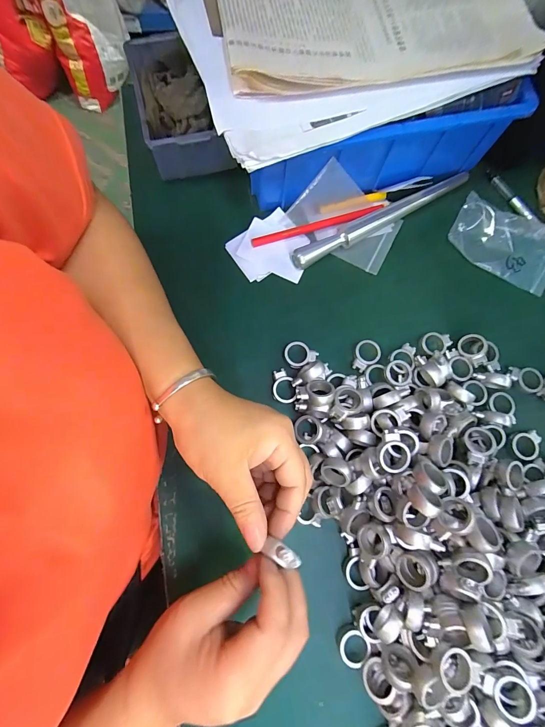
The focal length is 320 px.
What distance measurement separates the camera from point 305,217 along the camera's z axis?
361mm

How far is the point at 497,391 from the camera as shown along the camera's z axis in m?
0.32

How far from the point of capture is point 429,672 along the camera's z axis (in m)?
0.22

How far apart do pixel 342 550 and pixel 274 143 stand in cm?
36.3

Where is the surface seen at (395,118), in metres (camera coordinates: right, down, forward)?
(0.110, -0.219, 0.285)

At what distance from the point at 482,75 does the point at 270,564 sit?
0.43 m

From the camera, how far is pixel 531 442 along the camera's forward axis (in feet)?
1.00

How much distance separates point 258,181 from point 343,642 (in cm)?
44.5

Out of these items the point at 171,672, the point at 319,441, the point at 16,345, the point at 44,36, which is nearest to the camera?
the point at 16,345

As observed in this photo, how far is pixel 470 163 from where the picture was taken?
0.37m

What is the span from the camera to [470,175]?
0.38 meters

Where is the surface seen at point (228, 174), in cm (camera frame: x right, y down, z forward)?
(-5.2, -22.3, 37.8)

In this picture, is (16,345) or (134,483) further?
(134,483)

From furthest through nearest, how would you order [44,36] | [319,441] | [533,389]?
[44,36] > [533,389] > [319,441]

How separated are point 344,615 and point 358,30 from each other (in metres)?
0.52

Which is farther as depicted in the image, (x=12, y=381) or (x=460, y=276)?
(x=460, y=276)

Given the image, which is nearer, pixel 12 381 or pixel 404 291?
pixel 12 381

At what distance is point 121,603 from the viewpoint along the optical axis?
334mm

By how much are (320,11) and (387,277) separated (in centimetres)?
25.5

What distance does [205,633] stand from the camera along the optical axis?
19.2 centimetres

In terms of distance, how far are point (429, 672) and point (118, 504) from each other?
0.797ft

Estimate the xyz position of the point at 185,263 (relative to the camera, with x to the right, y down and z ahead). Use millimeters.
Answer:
(-95, -110, 351)

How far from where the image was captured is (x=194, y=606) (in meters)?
0.20
